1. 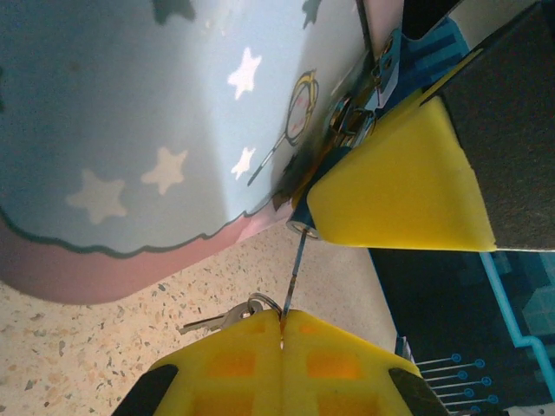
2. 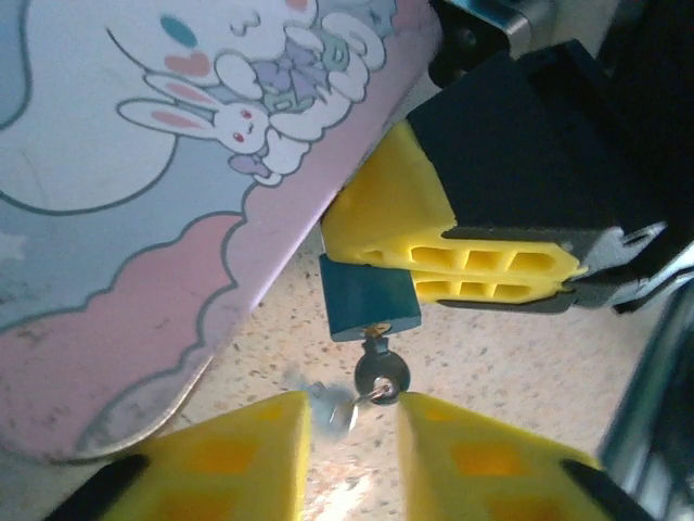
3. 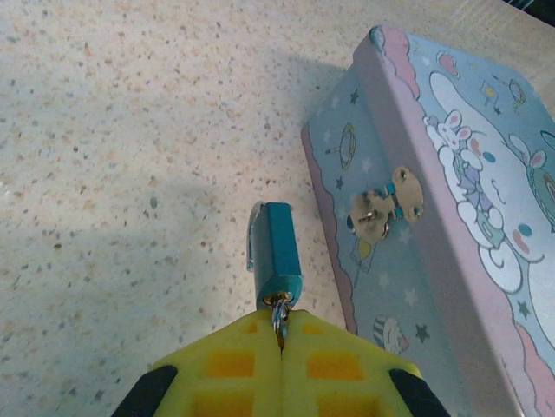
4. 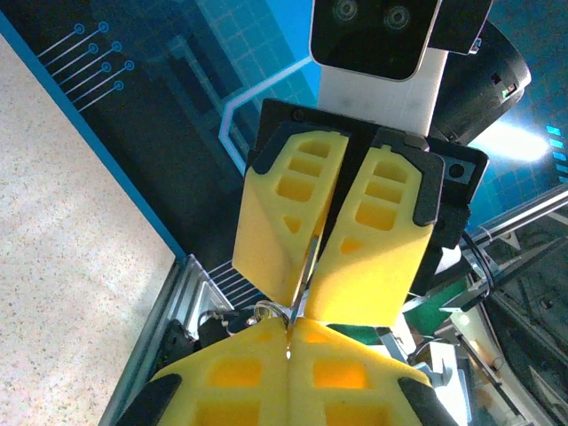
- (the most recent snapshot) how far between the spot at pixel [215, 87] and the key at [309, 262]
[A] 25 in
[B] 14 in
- A
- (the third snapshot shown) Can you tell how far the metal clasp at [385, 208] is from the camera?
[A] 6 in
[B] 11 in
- A
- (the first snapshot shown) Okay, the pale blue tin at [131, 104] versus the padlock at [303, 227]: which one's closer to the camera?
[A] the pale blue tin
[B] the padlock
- A
